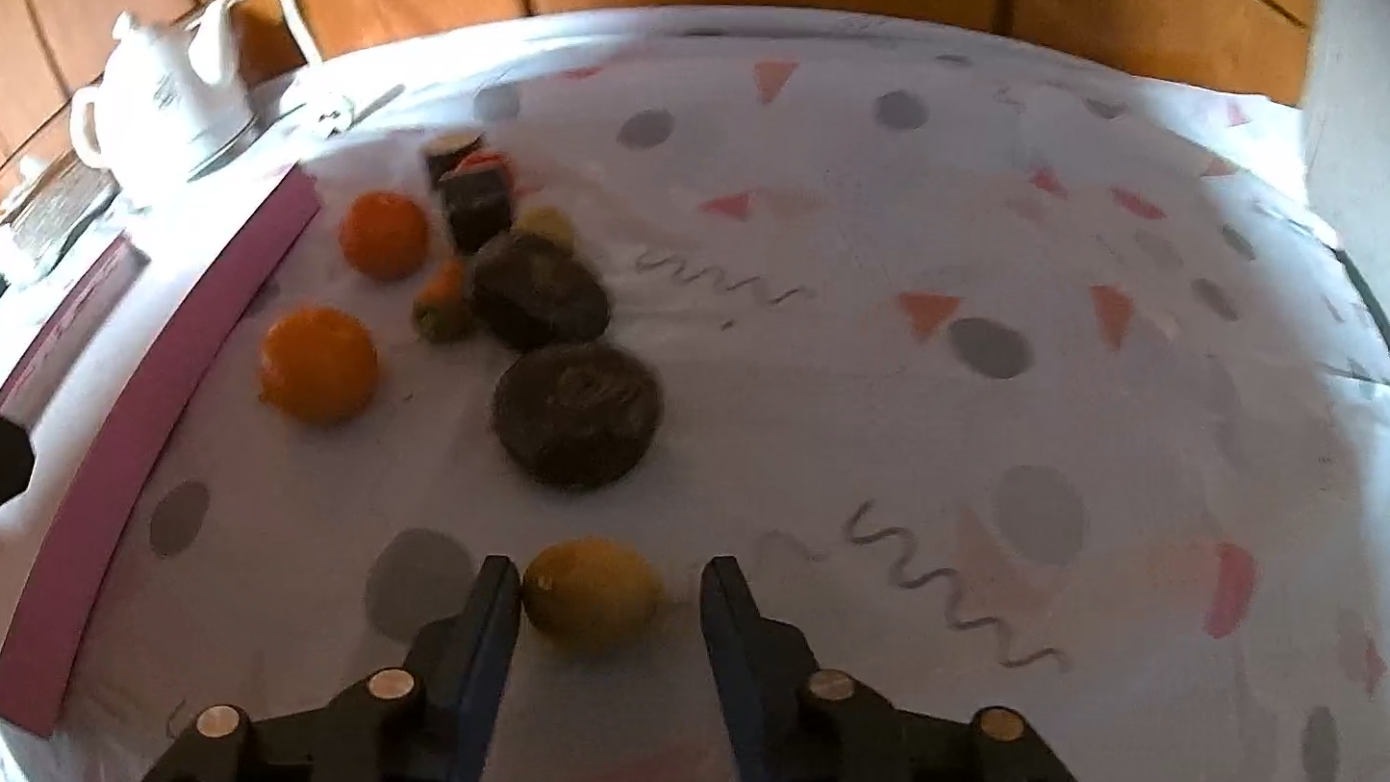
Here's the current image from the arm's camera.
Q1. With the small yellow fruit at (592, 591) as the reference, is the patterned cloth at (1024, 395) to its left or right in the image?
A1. right

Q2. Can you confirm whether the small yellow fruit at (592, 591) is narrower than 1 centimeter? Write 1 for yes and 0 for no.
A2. 0

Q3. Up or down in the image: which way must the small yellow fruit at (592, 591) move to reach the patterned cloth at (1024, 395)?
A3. up

